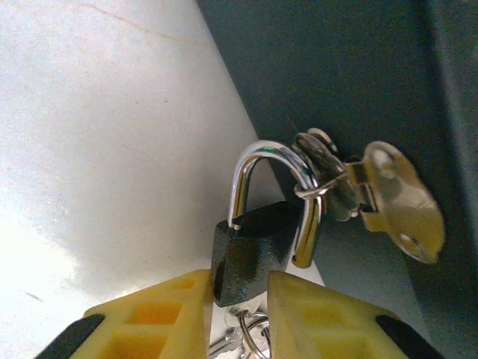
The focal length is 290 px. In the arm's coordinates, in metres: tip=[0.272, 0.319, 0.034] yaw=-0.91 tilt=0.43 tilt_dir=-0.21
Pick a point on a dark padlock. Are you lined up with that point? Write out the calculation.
Dark padlock: pixel (250, 243)
Where the gripper would land: (241, 284)
Gap right in the picture ≈ 0.000 m
Gap up in the picture ≈ 0.016 m
Picture right, in the arm's axes = (cos(yaw), sin(yaw)) = (cos(-0.91), sin(-0.91)) = (0.614, -0.790)
Picture up, in the arm's axes = (-sin(yaw), cos(yaw)) = (0.790, 0.614)
Move = gap right × picture right + gap up × picture up = 0.000 × (0.614, -0.790) + 0.016 × (0.790, 0.614) = (0.013, 0.010) m
New position = tip + move = (0.272, 0.319) + (0.013, 0.010) = (0.285, 0.329) m
Length of the move = √(0.013² + 0.010²) = 0.016 m
Lined up (within 0.02 m)? 0.016 < 0.02, so yes
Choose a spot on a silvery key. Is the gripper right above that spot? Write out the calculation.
Silvery key: pixel (222, 345)
Where the gripper would land: (241, 284)
Gap right in the picture ≈ -0.001 m
Gap up in the picture ≈ -0.040 m
Picture right, in the arm's axes = (cos(yaw), sin(yaw)) = (cos(-0.91), sin(-0.91)) = (0.614, -0.790)
Picture up, in the arm's axes = (-sin(yaw), cos(yaw)) = (0.790, 0.614)
Move = gap right × picture right + gap up × picture up = -0.001 × (0.614, -0.790) + (-0.040) × (0.790, 0.614) = (-0.032, -0.024) m
New position = tip + move = (0.272, 0.319) + (-0.032, -0.024) = (0.240, 0.295) m
Length of the move = √((-0.032)² + (-0.024)²) = 0.040 m
Lined up (within 0.02 m)? 0.040 ≥ 0.02, so no
